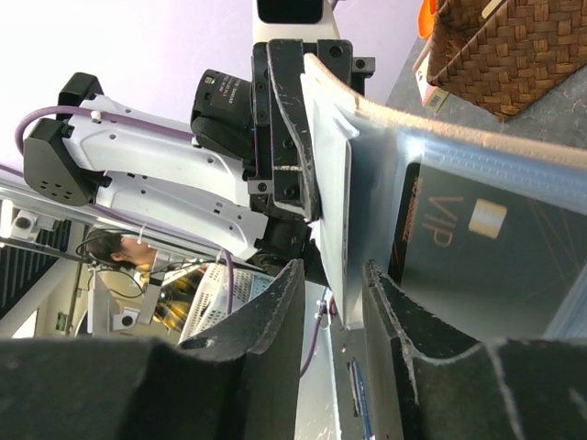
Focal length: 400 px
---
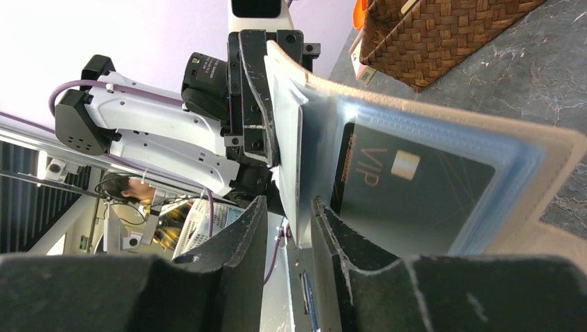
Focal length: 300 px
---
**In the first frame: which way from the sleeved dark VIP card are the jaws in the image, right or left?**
left

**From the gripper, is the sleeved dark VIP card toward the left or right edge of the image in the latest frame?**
right

